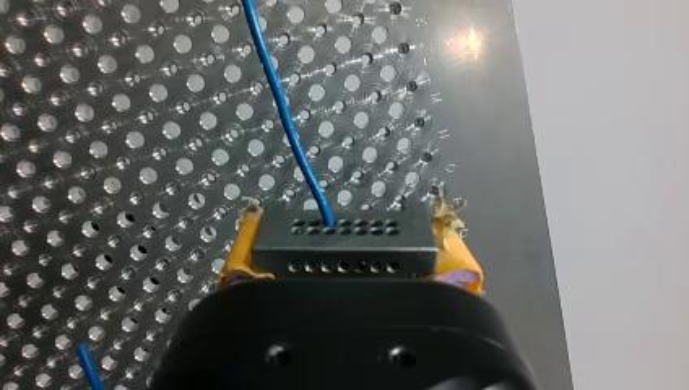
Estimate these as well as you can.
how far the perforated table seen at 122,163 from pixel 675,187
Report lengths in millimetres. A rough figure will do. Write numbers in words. Three hundred twenty-four millimetres.
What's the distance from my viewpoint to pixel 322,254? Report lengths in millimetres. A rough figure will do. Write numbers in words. One hundred seventeen millimetres.
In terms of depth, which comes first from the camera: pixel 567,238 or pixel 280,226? Pixel 280,226.
